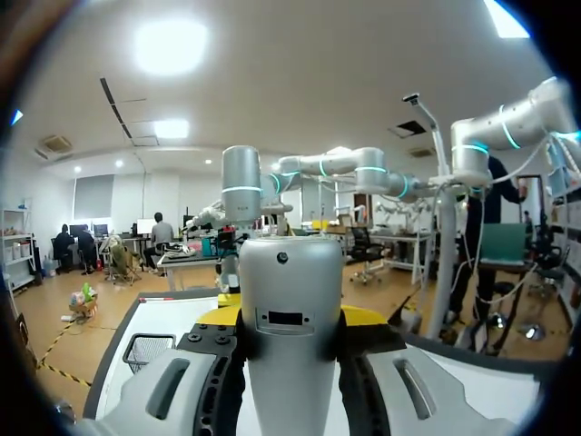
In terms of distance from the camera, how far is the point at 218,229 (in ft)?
5.561

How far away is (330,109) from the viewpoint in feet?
7.972

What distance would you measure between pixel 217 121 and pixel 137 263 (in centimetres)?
323.9

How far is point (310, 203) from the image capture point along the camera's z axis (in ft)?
17.266

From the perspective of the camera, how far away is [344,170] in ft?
2.437

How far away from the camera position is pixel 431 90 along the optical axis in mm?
1497

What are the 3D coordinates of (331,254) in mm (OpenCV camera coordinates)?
(16, 13, 80)

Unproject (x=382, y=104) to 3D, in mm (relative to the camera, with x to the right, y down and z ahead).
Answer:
(1233, -1691, 2122)

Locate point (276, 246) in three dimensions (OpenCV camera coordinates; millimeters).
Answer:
(-7, 9, 76)

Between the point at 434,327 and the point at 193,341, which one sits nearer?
the point at 193,341

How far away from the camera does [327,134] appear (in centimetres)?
328.8

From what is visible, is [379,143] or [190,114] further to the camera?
[379,143]

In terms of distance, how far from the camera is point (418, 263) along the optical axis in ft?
8.260

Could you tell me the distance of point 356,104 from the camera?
2216 mm

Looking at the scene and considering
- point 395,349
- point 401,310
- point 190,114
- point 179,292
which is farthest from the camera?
point 190,114

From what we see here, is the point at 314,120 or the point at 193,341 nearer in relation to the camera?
the point at 193,341

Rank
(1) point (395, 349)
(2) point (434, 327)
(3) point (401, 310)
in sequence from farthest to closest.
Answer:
(3) point (401, 310)
(2) point (434, 327)
(1) point (395, 349)

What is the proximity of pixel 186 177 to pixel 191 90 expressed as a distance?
3.067 meters

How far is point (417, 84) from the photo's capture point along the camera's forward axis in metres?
1.498

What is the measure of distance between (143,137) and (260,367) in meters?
3.957

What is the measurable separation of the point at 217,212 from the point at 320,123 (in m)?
2.303

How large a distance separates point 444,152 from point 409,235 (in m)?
2.441

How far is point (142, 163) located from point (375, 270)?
219.96 inches
